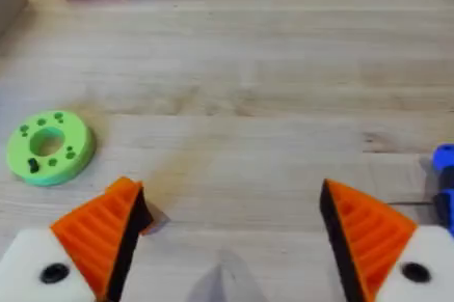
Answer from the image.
the smooth green toy at <47, 169> width estimate (metres)	0.08
distance camera to the smooth green toy at <47, 169> (metres)	0.39
